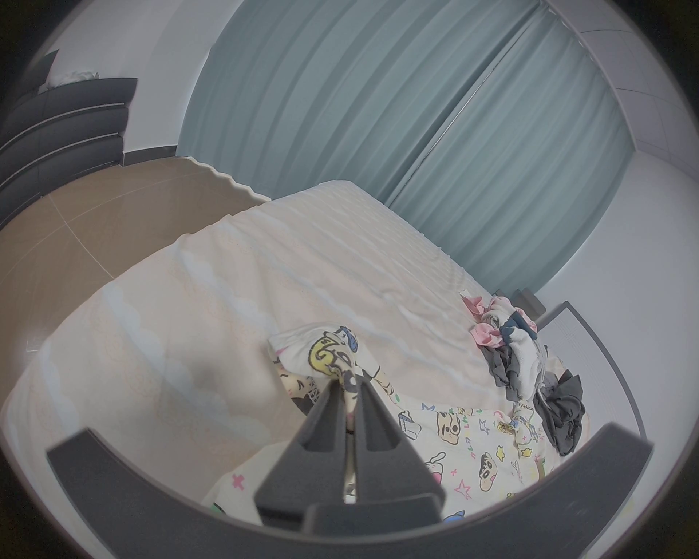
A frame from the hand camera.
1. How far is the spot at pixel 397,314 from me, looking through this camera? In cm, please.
That's 26.9 centimeters.
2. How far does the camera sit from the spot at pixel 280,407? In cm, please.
10.4 centimeters or so.
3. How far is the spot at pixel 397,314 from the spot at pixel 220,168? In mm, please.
1579 millimeters
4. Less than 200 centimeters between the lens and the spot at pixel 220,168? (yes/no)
yes
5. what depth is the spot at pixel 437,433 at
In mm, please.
That's 137 millimeters.
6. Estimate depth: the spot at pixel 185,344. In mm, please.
It's roughly 100 millimeters from the lens.
